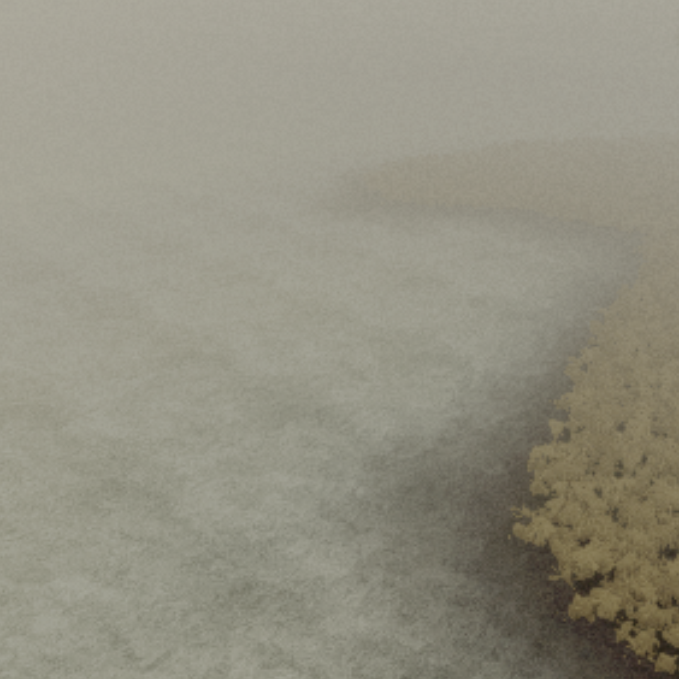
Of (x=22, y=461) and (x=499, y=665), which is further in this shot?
(x=22, y=461)

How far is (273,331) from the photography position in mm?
27013

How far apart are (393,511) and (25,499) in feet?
27.4

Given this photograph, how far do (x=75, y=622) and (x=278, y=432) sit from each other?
7141mm

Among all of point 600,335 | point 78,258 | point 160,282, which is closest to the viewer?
point 600,335

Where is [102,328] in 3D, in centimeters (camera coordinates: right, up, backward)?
(-756, 29, -2745)

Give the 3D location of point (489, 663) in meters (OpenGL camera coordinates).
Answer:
(2.71, -5.77, -13.20)

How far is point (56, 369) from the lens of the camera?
24.8 m

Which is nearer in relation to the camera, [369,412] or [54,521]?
[54,521]

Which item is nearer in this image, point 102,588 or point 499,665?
point 499,665

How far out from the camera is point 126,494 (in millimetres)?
18797

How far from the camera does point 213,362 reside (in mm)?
24921

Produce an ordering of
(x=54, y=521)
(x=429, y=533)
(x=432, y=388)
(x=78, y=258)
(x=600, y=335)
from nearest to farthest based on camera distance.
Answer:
(x=429, y=533) → (x=54, y=521) → (x=432, y=388) → (x=600, y=335) → (x=78, y=258)

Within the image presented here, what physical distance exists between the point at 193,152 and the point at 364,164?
12101 mm

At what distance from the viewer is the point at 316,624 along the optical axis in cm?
1451

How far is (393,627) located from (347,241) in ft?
77.3

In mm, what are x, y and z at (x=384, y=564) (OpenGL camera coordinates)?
(995, -4660, -15798)

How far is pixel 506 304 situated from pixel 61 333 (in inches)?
601

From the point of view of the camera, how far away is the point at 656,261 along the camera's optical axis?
105 feet
